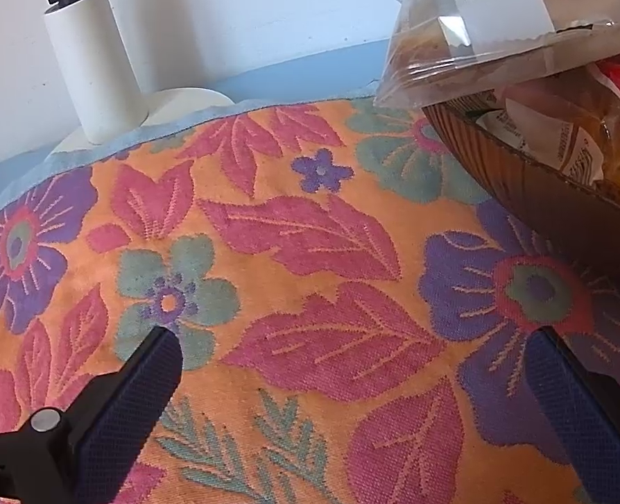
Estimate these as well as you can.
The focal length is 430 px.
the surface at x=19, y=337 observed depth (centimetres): 17.6
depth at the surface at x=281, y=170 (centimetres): 21.7
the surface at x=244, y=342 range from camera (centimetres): 16.2
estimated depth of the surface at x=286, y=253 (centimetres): 18.9
